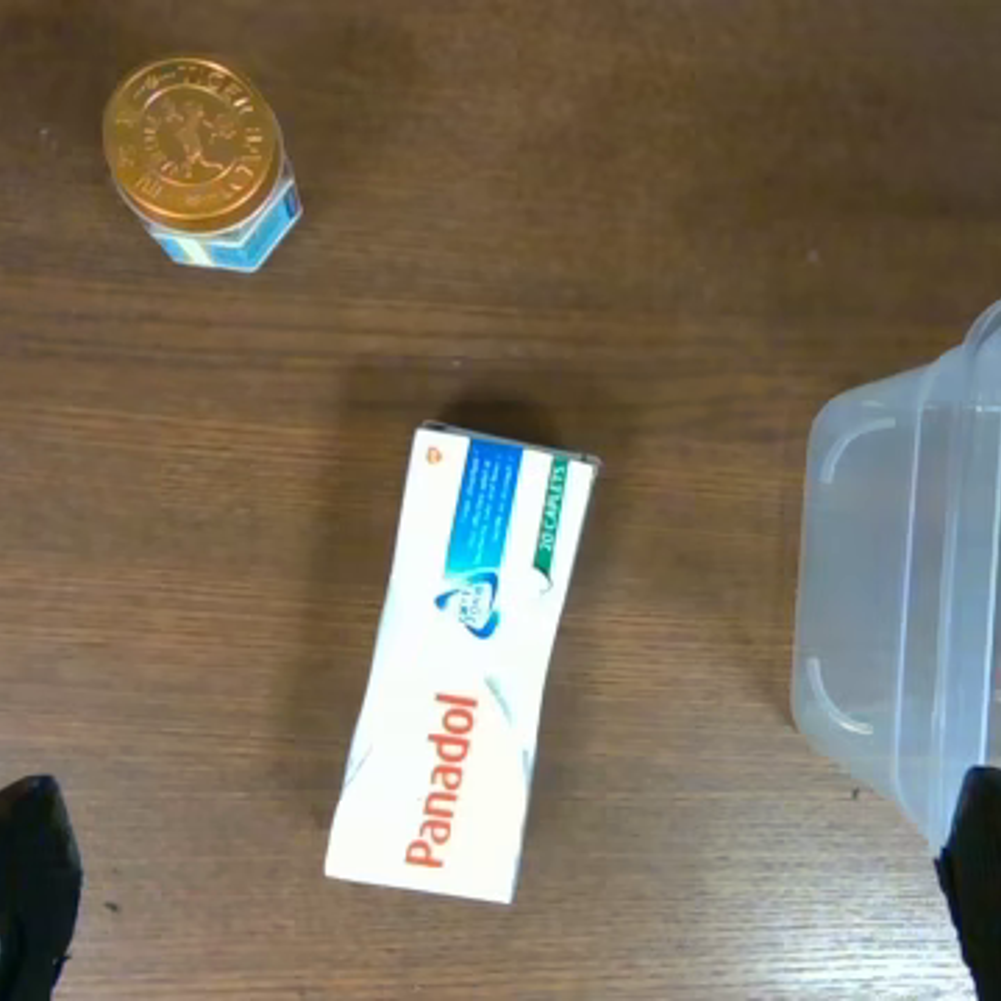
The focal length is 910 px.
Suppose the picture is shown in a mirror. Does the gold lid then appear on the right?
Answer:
Yes
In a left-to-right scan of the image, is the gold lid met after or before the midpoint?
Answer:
Before
